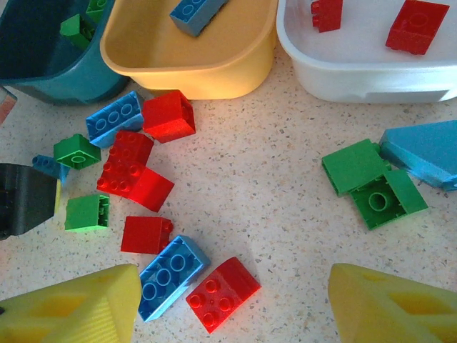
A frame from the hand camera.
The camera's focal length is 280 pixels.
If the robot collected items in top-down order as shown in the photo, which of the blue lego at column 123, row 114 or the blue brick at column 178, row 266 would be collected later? the blue brick
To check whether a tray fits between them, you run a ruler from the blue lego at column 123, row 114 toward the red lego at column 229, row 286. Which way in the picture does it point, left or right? right
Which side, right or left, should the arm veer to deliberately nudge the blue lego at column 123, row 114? left
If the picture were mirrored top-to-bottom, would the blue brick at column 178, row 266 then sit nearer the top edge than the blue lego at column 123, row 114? yes
